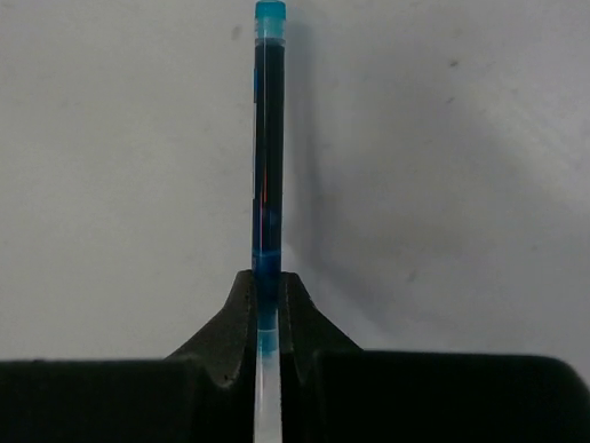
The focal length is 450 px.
Query: depth of the blue pen located at <268, 142>
Answer in cm.
Result: 13.9 cm
Query: Which has the lower depth value, point <432, 70> or point <101, 319>?
Result: Point <432, 70>
Query: Give the depth of point <556, 262> relative to the camera. Answer in cm.
Result: 15.1 cm
Query: How much greater is the camera distance to point <558, 237> than to point <481, 411> in cm?
Result: 11.5 cm
